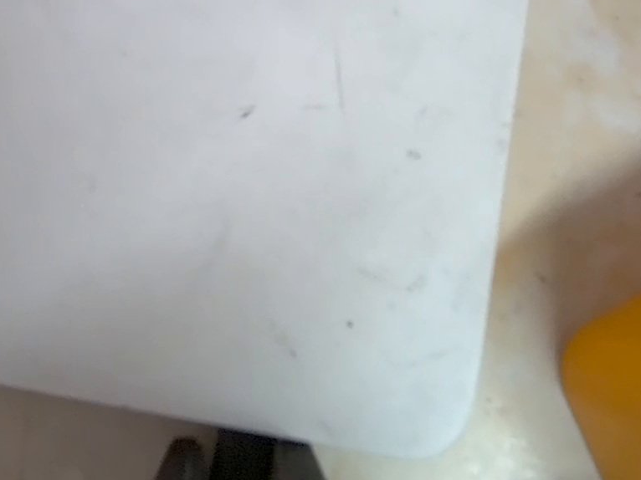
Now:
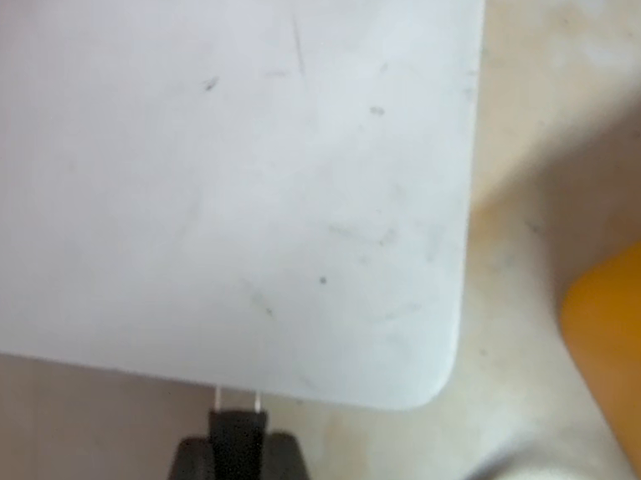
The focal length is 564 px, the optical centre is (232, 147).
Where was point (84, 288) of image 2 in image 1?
[97, 318]
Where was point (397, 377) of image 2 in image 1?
[416, 425]
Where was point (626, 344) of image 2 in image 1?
[639, 402]
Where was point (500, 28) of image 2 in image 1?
[521, 78]
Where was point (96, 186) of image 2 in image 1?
[117, 210]
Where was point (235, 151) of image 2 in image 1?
[267, 184]
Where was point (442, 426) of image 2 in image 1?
[445, 471]
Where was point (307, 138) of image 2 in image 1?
[342, 176]
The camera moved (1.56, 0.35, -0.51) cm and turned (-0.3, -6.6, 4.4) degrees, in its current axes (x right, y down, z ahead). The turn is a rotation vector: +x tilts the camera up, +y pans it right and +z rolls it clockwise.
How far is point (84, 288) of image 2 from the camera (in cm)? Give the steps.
Same point in image 1: (97, 318)
Lens distortion: small, but non-square pixels can throw off triangulation
Depth by eye ~ 9.3 cm
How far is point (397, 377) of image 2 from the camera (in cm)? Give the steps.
Same point in image 1: (416, 425)
Lens distortion: small, but non-square pixels can throw off triangulation
Depth by eye ~ 9.0 cm
